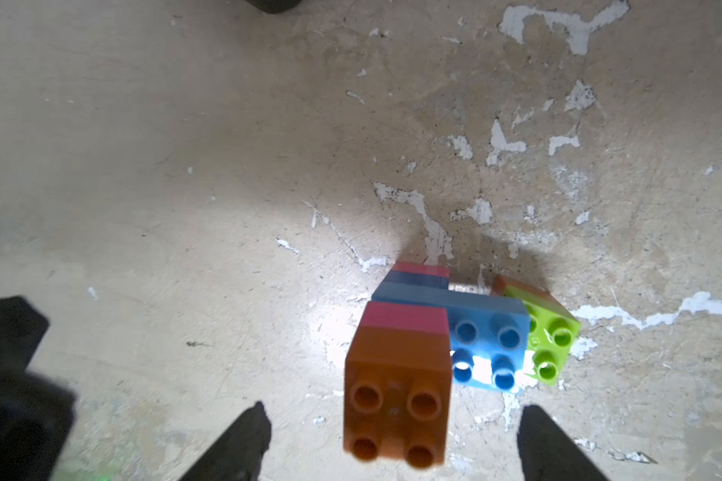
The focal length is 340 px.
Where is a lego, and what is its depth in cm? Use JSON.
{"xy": [397, 363], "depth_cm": 9.7}
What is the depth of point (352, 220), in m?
0.198
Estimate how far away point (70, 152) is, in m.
0.209
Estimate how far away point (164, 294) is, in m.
0.216
